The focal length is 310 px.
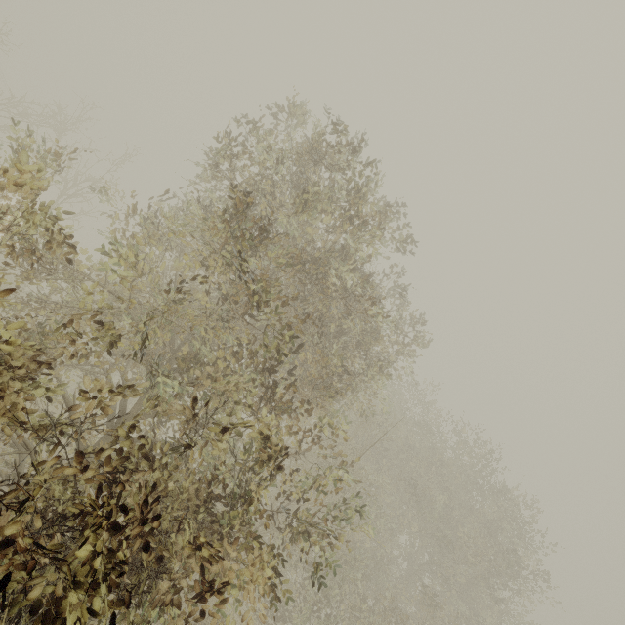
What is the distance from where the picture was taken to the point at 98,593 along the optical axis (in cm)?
220

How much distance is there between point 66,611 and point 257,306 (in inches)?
129

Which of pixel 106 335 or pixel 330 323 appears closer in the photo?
pixel 106 335

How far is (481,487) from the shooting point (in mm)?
14992

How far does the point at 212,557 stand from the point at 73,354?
263 cm

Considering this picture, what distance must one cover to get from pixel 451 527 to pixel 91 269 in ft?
55.9

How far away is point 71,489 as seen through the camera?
345 cm

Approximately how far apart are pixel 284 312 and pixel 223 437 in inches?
75.3

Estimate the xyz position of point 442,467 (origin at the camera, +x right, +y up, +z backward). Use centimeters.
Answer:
(594, -705, -1423)

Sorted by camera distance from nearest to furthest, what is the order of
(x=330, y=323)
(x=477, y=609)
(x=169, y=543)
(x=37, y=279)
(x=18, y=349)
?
1. (x=18, y=349)
2. (x=169, y=543)
3. (x=37, y=279)
4. (x=330, y=323)
5. (x=477, y=609)

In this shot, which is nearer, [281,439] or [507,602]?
[281,439]

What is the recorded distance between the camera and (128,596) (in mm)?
2186

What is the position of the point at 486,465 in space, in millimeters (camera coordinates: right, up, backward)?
(7775, -6816, -13938)

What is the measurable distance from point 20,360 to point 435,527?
52.4ft

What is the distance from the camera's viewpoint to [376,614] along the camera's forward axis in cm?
1261

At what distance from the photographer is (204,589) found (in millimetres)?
3094

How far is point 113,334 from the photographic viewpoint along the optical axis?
3.75 metres

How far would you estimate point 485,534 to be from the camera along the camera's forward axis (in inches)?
496

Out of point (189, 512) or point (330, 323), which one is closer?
point (189, 512)

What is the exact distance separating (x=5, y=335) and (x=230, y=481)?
3.76m

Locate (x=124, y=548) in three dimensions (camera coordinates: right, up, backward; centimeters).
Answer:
(-140, -176, -233)

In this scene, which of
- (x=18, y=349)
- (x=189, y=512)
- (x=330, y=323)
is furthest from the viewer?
(x=330, y=323)

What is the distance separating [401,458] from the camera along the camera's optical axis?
49.8 feet
